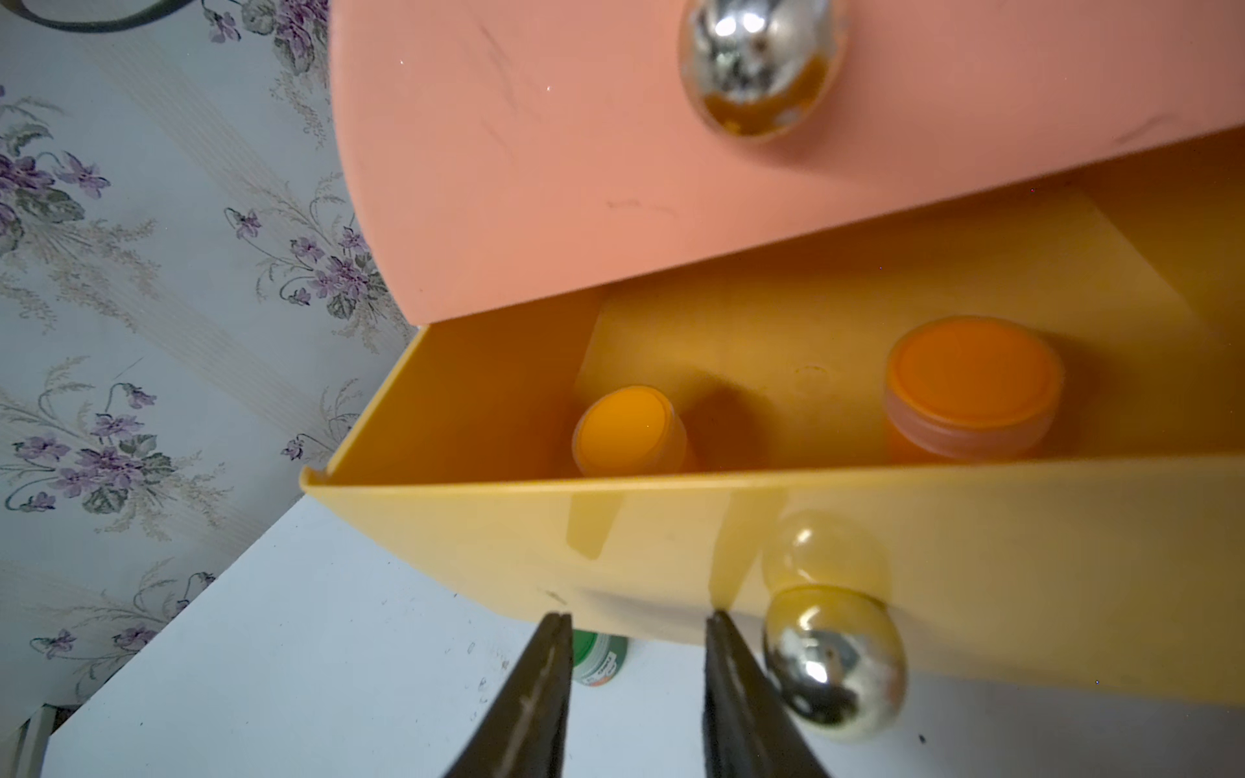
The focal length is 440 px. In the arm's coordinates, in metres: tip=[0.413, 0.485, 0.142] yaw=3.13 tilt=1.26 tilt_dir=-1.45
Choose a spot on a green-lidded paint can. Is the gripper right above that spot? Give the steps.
Green-lidded paint can: at (598, 649)
Where the gripper would land: (746, 735)
Gap right in the picture ~ -0.057 m
Gap up in the picture ~ 0.028 m
Picture right, in the arm's axes = (cos(yaw), sin(yaw)) = (cos(3.13), sin(3.13)) = (-1.000, 0.012)
Picture up, in the arm's axes = (-sin(yaw), cos(yaw)) = (-0.012, -1.000)
Move = gap right * picture right + gap up * picture up = -0.057 * (-1.000, 0.012) + 0.028 * (-0.012, -1.000) = (0.057, -0.029) m
Target = tip + move = (0.413, 0.485) + (0.057, -0.029) = (0.470, 0.456) m
Distance to move = sqrt(0.057**2 + (-0.029)**2) = 0.064 m
Lined up (within 0.02 m)? 0.064 >= 0.02, so no
